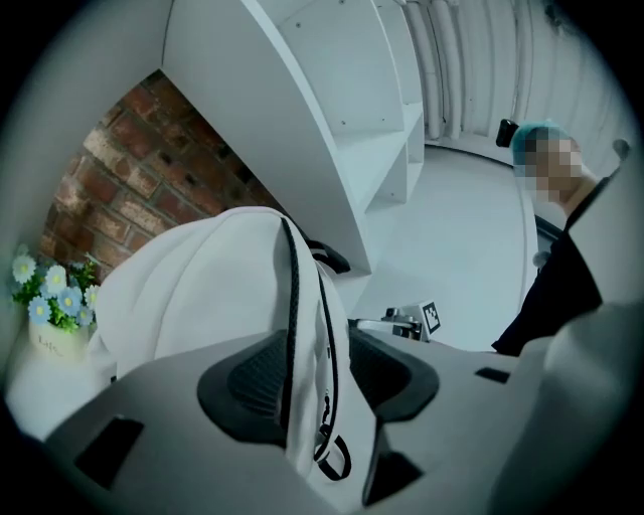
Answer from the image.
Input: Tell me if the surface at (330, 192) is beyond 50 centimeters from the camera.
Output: No
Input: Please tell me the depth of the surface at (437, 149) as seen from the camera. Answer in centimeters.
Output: 103.8 centimeters
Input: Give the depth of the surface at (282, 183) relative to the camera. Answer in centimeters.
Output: 28.8 centimeters
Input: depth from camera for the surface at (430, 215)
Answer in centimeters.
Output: 81.5 centimeters
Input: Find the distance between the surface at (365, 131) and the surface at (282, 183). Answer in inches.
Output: 12.3 inches
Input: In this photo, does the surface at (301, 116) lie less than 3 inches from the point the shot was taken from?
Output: No
